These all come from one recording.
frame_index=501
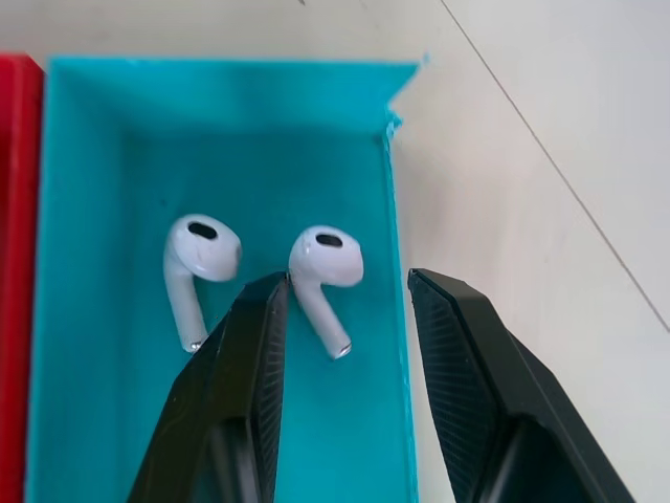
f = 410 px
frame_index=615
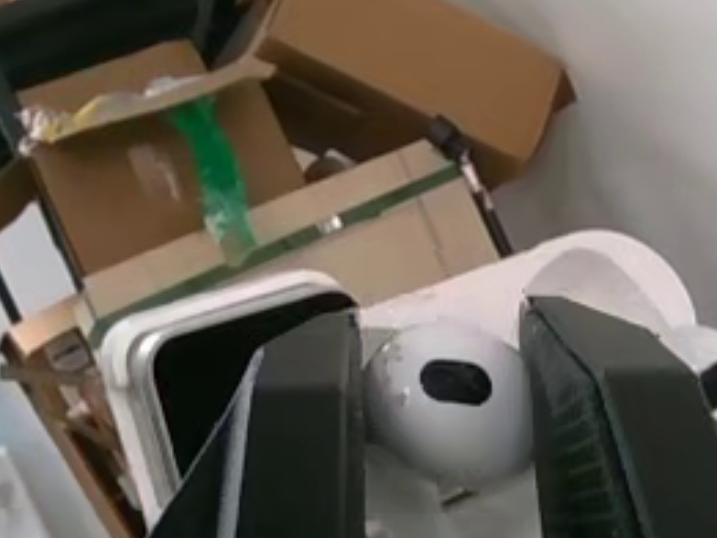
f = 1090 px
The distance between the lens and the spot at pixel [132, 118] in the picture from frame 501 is 0.133m.
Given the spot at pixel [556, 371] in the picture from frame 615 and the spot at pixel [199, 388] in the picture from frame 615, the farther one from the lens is the spot at pixel [199, 388] in the picture from frame 615.
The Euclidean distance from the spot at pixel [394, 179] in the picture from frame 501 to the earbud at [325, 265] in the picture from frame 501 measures 0.055m.
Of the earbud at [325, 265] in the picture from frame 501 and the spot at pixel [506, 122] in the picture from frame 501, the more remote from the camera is the spot at pixel [506, 122] in the picture from frame 501.
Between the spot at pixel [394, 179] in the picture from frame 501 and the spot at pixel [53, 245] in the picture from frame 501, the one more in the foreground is the spot at pixel [53, 245] in the picture from frame 501.
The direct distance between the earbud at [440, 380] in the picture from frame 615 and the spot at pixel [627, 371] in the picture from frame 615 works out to 0.021m.
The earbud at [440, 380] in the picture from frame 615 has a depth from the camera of 0.095m.
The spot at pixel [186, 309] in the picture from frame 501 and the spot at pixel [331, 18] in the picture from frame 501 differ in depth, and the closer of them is the spot at pixel [186, 309] in the picture from frame 501.
